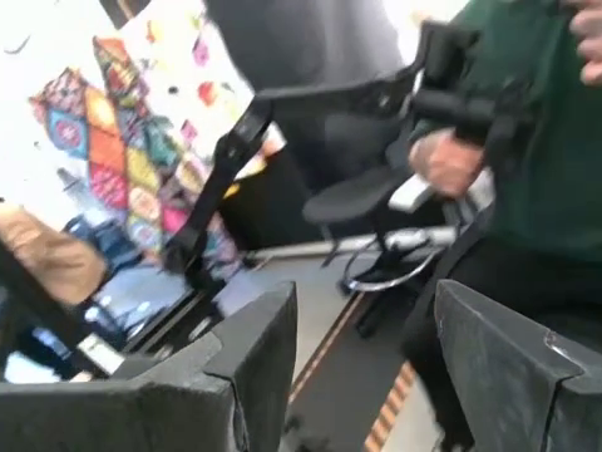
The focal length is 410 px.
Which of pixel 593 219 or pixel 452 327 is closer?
pixel 452 327

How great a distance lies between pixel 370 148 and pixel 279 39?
74.2cm

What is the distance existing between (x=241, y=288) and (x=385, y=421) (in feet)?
5.809

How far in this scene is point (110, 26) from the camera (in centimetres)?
250.6

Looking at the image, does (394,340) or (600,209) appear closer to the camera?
(600,209)

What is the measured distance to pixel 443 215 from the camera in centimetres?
220.8

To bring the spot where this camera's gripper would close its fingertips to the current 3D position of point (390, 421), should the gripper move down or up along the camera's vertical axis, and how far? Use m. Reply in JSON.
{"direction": "down", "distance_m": 0.672}

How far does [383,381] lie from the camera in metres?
1.579

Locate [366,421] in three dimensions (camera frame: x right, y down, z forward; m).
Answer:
(0.241, 0.711, 1.454)

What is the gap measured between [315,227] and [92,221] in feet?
6.526

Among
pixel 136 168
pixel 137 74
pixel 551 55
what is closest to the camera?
pixel 551 55

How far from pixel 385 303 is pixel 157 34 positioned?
6.328 ft

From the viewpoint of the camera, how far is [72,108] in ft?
9.570

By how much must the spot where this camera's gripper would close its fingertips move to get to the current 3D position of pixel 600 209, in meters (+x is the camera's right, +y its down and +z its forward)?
(0.428, -0.046, 0.463)

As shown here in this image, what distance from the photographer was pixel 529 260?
738mm

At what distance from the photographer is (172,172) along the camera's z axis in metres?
2.867

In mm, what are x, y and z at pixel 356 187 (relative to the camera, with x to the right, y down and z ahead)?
(263, -179, 1890)

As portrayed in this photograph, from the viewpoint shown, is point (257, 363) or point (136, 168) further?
point (136, 168)

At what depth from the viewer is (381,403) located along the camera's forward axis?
4.879ft

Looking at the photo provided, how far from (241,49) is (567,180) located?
1.989m

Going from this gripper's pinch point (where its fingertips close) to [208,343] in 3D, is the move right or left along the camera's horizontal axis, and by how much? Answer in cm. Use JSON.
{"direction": "left", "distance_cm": 3.4}

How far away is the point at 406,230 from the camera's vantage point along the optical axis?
91.36 inches

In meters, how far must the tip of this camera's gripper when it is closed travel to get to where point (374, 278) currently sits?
1.988

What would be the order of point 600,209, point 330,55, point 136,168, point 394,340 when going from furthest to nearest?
1. point 136,168
2. point 330,55
3. point 394,340
4. point 600,209

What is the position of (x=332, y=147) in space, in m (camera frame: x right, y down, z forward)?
(0.169, -0.407, 2.108)

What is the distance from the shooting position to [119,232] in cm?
347.2

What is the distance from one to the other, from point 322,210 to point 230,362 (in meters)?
1.792
